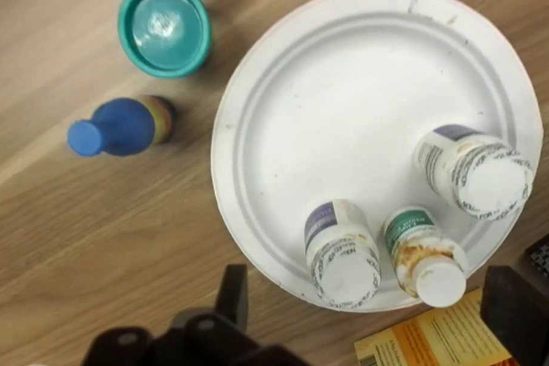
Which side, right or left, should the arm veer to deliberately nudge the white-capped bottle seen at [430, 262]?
right
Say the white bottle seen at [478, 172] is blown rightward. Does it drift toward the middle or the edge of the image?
the edge
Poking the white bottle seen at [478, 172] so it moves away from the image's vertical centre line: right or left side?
left
